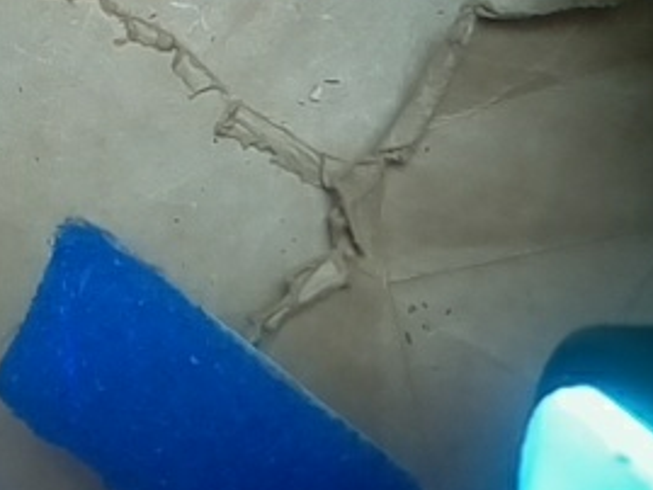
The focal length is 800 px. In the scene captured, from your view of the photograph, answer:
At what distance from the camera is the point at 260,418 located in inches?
4.66

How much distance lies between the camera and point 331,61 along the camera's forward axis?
0.144 meters

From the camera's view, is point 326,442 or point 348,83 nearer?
point 326,442

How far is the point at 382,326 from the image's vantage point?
148 mm

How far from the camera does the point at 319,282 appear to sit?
146 millimetres

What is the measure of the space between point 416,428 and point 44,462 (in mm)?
66

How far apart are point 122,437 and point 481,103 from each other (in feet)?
0.263

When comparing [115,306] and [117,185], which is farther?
[117,185]

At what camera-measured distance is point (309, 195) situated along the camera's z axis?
0.146m

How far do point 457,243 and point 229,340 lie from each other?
0.160 feet

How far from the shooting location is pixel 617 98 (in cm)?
14.4

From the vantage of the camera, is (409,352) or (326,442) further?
(409,352)

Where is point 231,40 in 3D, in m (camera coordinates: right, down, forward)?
(-0.016, -0.037, 0.142)

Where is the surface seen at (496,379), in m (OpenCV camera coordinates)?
(0.030, 0.024, 0.152)

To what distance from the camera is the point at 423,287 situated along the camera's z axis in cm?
14.8

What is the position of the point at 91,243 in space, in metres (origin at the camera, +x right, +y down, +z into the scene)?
(-0.033, 0.000, 0.113)

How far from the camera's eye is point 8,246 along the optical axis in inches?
5.49

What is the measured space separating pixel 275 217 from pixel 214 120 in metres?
0.021

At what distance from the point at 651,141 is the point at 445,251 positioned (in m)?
0.040

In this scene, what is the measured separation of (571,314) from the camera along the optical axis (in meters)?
0.152
